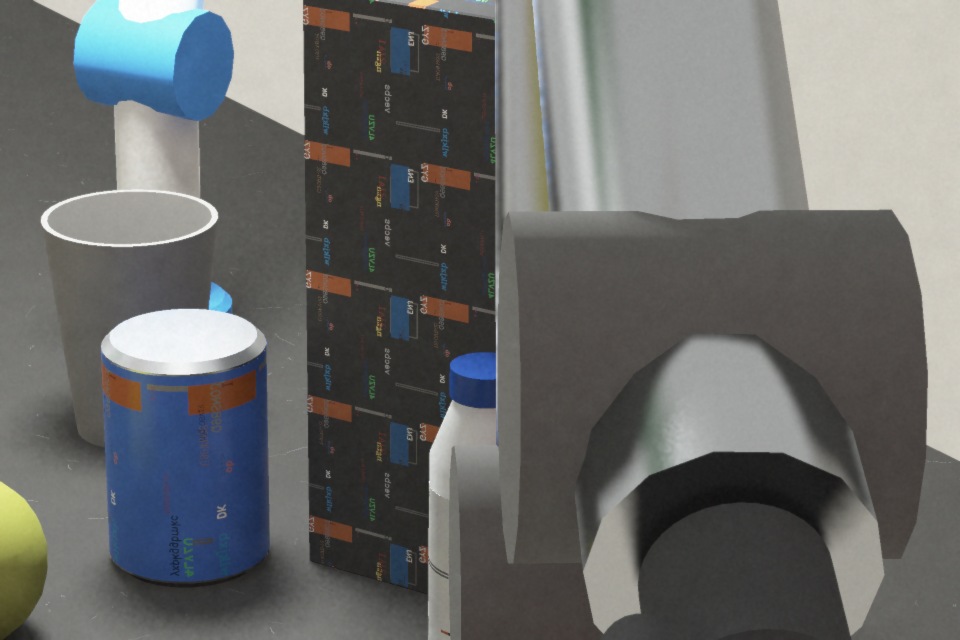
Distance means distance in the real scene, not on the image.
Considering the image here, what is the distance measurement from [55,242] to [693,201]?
2.404 feet

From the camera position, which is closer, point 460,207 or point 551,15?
point 551,15

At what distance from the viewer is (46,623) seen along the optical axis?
1.135 m

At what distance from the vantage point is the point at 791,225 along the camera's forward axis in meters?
0.579

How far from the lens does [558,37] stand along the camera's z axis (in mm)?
632

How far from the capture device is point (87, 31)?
1354mm

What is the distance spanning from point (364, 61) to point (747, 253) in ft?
1.781

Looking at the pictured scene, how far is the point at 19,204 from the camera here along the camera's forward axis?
1.669m

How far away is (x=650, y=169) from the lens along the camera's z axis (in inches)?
23.33

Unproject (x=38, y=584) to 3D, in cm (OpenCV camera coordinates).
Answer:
(-18.8, 11.3, 109.8)

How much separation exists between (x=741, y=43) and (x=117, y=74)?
77.4cm

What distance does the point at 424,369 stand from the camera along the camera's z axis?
1.126 metres

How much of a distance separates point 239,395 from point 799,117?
3880 millimetres

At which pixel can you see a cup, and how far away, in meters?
[122, 275], 1.263 meters

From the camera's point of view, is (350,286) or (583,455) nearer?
(583,455)

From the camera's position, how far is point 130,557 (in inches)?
45.99

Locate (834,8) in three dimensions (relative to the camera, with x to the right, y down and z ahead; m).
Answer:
(0.787, -0.692, 5.725)

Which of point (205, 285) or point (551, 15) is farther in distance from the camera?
point (205, 285)
